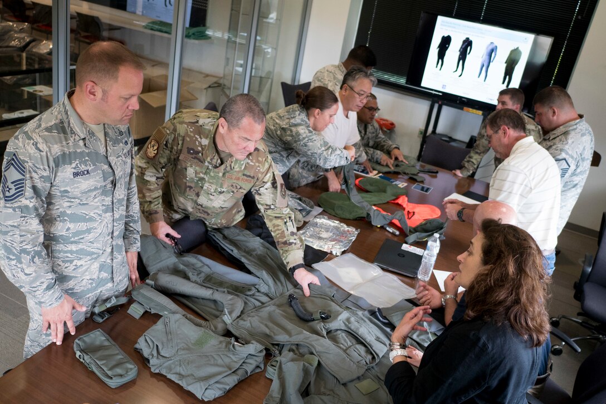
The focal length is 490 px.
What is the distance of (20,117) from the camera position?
3721 mm

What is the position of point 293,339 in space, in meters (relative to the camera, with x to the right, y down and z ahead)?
(-0.03, 0.47, 1.66)

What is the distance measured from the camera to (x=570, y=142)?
3361 millimetres

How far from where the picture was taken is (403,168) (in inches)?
157

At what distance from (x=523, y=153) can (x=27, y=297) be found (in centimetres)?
240

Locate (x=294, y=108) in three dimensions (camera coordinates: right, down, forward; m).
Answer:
(-0.05, -0.57, 3.00)

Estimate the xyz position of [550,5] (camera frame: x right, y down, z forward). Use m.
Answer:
(2.80, -2.22, 5.51)

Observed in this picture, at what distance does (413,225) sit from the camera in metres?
2.96

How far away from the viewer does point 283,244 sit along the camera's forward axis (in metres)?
2.17

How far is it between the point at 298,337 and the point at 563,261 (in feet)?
13.8

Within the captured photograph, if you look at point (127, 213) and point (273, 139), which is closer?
point (127, 213)

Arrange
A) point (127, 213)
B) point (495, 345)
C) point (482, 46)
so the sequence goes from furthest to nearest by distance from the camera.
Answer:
point (482, 46) → point (127, 213) → point (495, 345)

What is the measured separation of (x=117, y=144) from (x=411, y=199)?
221 centimetres

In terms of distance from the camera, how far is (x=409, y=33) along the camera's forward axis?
623 centimetres

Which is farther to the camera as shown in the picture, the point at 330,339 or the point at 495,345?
the point at 330,339

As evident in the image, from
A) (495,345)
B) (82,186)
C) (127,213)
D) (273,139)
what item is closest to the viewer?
(495,345)

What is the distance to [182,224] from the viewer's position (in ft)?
7.35

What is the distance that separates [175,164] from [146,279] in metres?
0.72

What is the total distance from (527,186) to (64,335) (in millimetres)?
2266

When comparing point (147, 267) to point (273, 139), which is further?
point (273, 139)

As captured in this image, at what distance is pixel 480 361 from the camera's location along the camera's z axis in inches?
52.1

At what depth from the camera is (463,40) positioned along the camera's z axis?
226 inches

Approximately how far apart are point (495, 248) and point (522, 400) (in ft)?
1.63
